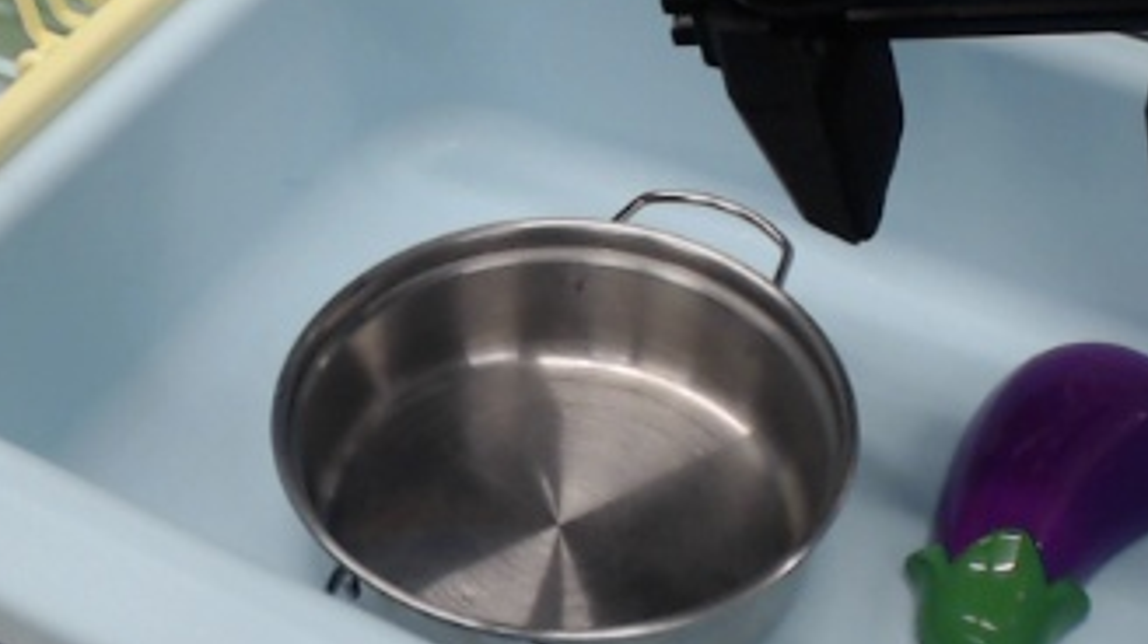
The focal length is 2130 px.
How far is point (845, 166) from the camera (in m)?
0.335
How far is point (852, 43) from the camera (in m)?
0.337
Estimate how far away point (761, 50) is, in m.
0.317
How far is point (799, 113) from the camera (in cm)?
32.6
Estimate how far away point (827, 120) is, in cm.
32.5
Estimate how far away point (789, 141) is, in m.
0.332
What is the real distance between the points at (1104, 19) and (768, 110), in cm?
5.1
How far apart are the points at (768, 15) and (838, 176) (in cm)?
3.4
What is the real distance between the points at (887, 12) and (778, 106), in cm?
2.2
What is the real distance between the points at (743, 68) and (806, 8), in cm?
1.3
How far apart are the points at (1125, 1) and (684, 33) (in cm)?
6.7
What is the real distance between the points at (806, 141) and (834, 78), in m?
0.011
